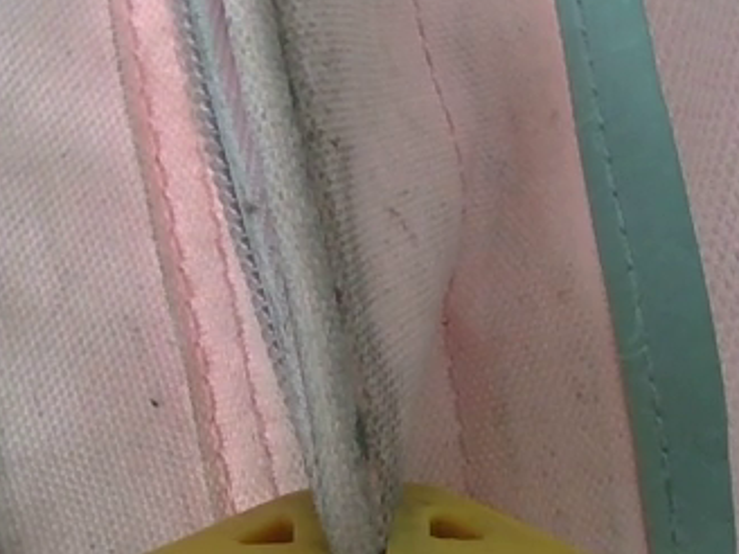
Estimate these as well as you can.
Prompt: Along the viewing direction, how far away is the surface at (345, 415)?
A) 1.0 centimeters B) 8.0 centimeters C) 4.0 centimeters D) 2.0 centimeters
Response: B

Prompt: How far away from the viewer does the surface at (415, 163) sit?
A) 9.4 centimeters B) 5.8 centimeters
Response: A

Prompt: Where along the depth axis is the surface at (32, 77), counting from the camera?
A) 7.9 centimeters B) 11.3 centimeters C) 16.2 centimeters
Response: B

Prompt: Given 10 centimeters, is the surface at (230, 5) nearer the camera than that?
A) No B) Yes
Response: B

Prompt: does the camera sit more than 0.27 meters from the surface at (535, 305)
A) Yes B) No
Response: B

